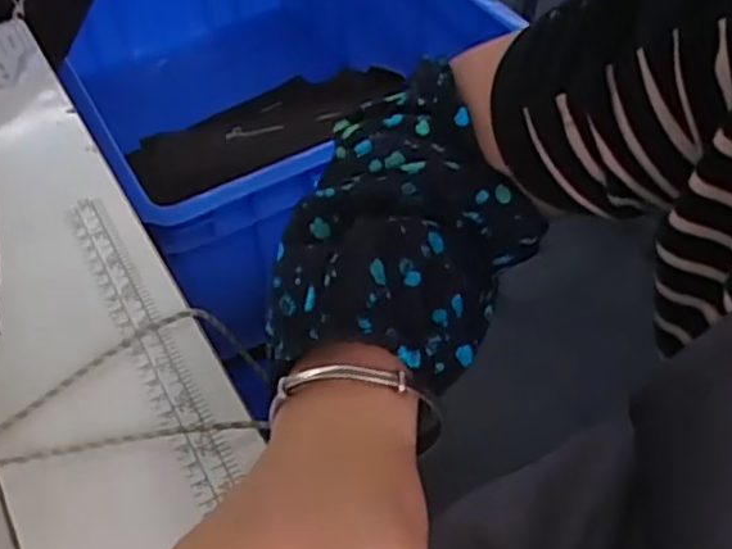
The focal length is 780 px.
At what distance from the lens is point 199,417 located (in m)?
0.350

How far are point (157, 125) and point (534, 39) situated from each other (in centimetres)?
80.5

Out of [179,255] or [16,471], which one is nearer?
[16,471]

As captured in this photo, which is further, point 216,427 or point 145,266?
point 145,266

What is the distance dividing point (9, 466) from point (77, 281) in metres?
0.110

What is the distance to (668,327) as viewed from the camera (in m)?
0.346

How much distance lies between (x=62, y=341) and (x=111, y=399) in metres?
0.044

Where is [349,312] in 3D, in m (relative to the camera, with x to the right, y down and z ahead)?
(-0.006, 0.014, 0.295)

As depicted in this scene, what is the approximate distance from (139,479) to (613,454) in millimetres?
316

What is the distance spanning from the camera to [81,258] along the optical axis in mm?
413

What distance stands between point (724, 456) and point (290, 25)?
0.882 m

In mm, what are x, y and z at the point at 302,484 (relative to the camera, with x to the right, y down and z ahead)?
(-21, 69, 251)

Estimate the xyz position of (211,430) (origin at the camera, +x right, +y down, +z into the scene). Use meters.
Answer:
(-0.069, 0.070, 0.342)

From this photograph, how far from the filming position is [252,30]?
102.6 centimetres

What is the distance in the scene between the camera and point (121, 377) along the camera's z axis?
1.191 ft

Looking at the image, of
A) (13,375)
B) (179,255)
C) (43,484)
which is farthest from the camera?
(179,255)

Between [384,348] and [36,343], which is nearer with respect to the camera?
[384,348]

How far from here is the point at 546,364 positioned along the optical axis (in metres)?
1.009

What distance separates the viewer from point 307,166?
0.567 meters

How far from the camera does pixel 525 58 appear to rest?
359mm

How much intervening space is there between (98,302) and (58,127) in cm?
13.7

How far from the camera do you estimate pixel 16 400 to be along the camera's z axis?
35.1 centimetres

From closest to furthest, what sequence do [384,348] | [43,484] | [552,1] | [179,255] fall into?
[384,348], [43,484], [179,255], [552,1]
